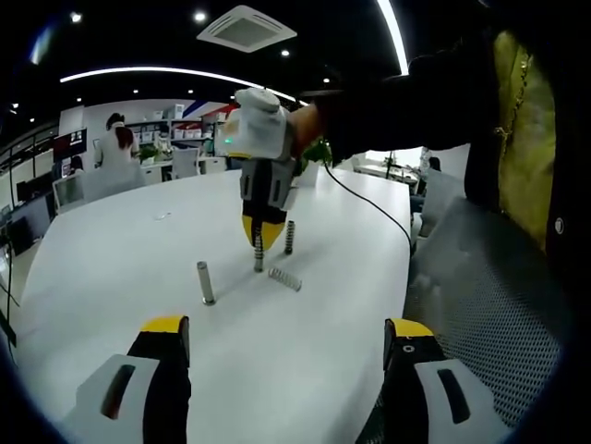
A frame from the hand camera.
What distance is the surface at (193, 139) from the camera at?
~171.0 in
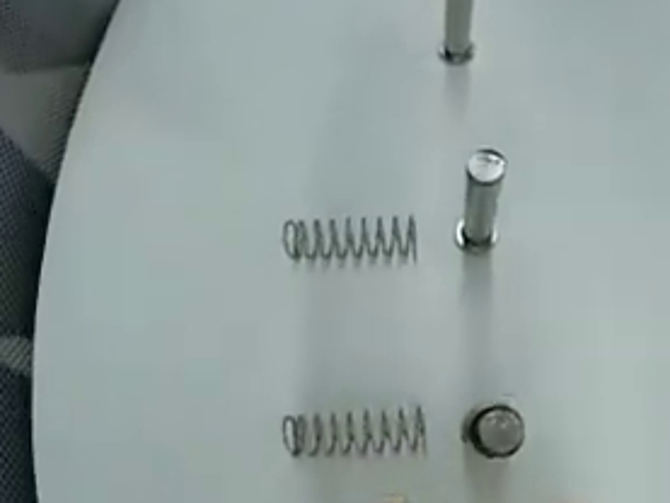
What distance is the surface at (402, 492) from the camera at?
~6.7 in
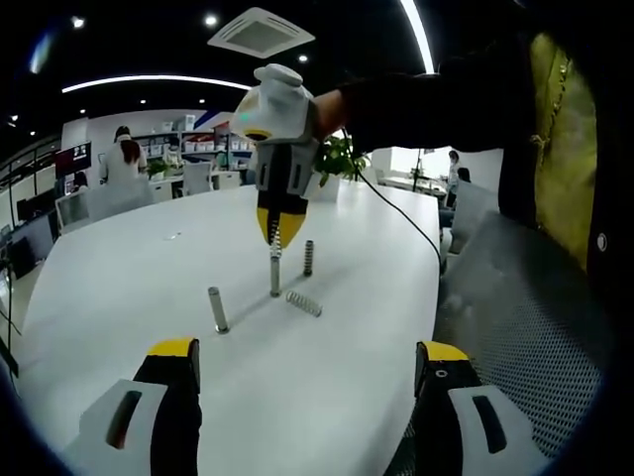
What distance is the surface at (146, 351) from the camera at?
~6.2 in
